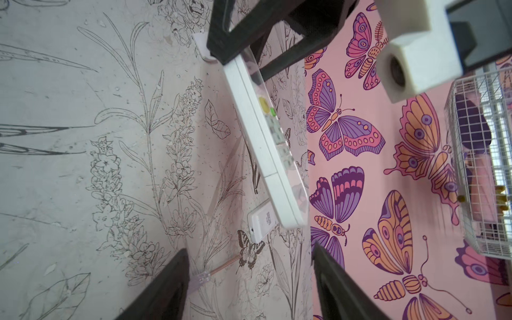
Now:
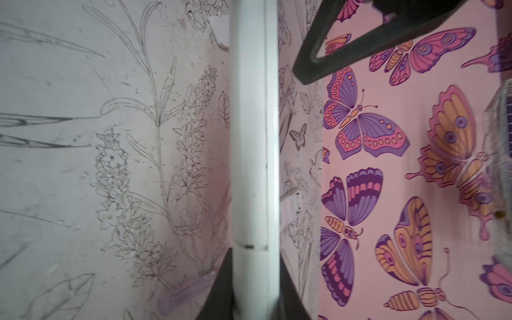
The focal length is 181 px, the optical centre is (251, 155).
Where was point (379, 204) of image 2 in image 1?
[362, 200]
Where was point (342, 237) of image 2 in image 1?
[331, 234]
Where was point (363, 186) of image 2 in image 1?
[347, 184]
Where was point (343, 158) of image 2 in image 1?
[327, 158]
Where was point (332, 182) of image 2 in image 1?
[318, 182]
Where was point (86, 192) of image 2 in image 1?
[82, 195]
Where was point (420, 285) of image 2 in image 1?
[404, 273]
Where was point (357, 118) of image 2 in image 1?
[337, 121]
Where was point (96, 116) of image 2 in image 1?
[91, 125]
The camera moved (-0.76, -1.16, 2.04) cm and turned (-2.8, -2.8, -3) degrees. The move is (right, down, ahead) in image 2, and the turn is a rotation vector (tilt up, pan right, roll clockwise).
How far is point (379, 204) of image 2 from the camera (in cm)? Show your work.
Match in image 1: (362, 200)
Lens distortion: small
With the camera's turn undone = (362, 200) rotated by (2.8, 2.8, 3) degrees = (371, 198)
Parallax in x = 371 - 379 = -8 px, too small to triangulate
Depth ≈ 49.2 cm
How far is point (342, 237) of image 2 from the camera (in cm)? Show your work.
Match in image 1: (331, 234)
Lens distortion: small, but non-square pixels can throw off triangulation
Depth ≈ 53.7 cm
